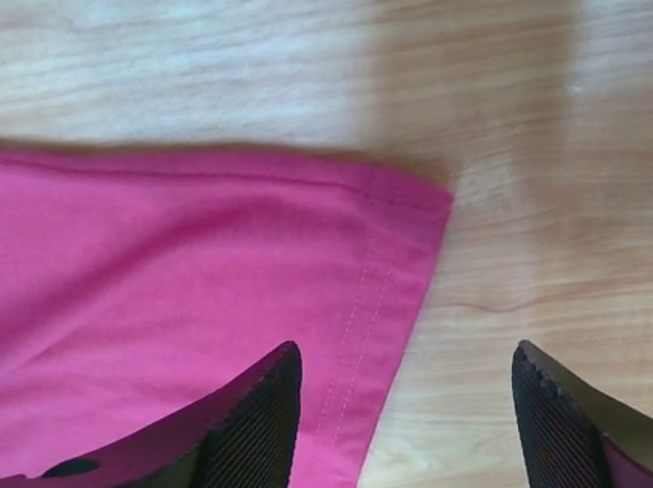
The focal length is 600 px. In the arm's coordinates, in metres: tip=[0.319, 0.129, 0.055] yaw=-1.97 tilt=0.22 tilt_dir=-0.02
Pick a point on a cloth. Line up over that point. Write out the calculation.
Cloth: pixel (100, 288)
Spot straight below the gripper: (418, 267)
Gap right in the image ~ -0.102 m
Gap up in the image ~ -0.014 m
Image right, in the arm's axes = (cos(yaw), sin(yaw)) = (cos(-1.97), sin(-1.97)) = (-0.389, -0.921)
Image up, in the arm's axes = (-sin(yaw), cos(yaw)) = (0.921, -0.389)
Move = gap right * image right + gap up * image up = -0.102 * (-0.389, -0.921) + (-0.014) * (0.921, -0.389) = (0.027, 0.099) m
Target = tip + move = (0.319, 0.129) + (0.027, 0.099) = (0.346, 0.228) m
Distance to move = sqrt(0.027**2 + 0.099**2) = 0.103 m
Already lined up (within 0.02 m)? 0.103 >= 0.02, so no
